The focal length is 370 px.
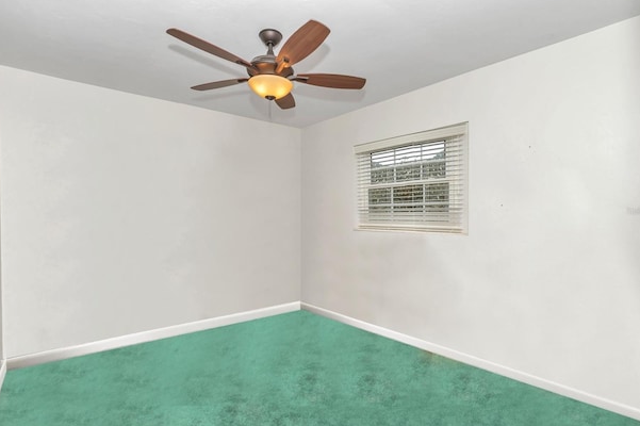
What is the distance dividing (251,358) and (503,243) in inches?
87.7

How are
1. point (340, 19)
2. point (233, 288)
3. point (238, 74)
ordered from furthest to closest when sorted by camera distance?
point (233, 288), point (238, 74), point (340, 19)

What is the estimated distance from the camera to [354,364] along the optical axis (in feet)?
9.93

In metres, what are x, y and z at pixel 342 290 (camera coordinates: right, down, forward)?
(0.25, 0.88, 4.23)

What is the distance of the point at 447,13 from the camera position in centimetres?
212

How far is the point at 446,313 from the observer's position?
3174 millimetres

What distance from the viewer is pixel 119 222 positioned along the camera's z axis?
3506mm

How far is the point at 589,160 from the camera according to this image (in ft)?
7.82

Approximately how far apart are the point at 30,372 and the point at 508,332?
367 cm

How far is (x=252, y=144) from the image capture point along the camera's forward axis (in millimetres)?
4398

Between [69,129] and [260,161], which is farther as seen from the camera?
[260,161]

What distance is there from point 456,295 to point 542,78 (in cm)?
176

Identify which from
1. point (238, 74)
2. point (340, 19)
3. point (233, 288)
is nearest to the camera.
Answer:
point (340, 19)

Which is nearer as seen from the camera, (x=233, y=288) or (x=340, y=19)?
(x=340, y=19)

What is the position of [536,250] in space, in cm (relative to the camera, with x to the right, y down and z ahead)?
(153, 27, 263)

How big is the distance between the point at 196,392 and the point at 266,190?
249cm

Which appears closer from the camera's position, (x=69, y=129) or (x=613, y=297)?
(x=613, y=297)

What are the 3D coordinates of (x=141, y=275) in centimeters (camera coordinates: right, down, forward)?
(-173, 60, 361)

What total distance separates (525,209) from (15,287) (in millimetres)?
3983

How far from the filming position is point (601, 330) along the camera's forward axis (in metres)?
2.33

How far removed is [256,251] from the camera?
14.5 ft

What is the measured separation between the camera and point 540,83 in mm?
2593

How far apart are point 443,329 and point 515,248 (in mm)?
949
